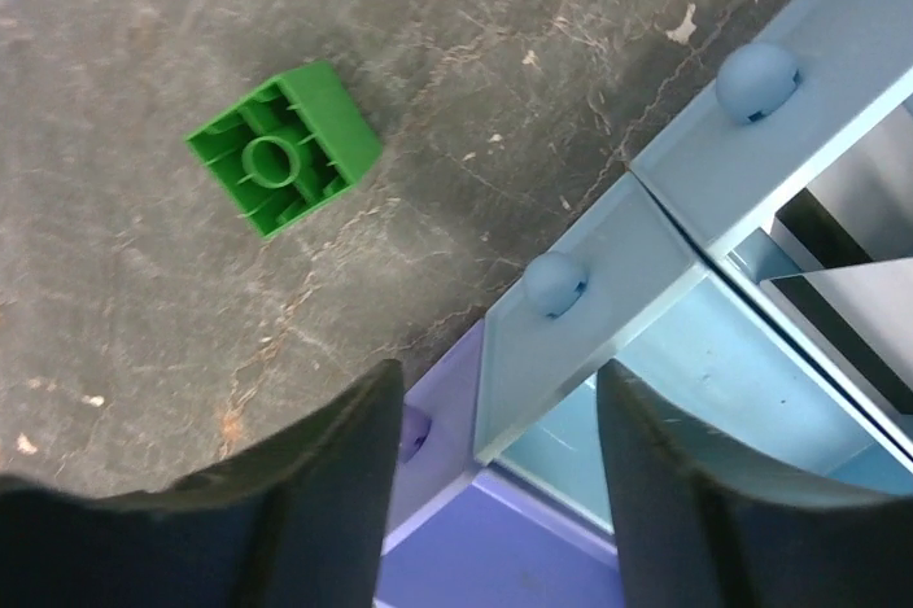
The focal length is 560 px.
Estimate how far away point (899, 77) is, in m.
0.100
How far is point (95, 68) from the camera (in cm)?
17.2
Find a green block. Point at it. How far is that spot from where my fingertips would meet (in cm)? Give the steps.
Where the fingertips would meet: pixel (498, 369), depth ≈ 14.9 cm
Green block: pixel (288, 147), depth ≈ 14.3 cm
Ahead = object depth - fingertip depth = 14.3 - 14.9 = -0.6 cm
Right of the fingertips ≈ -5.4 cm
Down from the fingertips ≈ -5.7 cm
Total distance = √(ahead² + right² + down²) = √((-0.6)² + (-5.4)² + (-5.7)²) = 7.9 cm
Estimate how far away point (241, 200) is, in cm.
15.0
